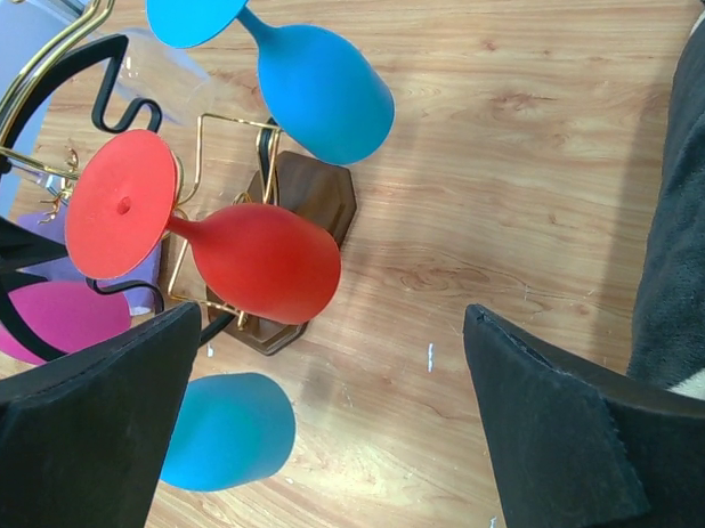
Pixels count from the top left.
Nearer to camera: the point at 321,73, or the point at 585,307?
The point at 321,73
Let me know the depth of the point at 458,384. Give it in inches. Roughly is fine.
~16in
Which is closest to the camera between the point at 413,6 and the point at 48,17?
The point at 413,6
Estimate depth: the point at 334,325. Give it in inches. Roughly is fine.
~18in
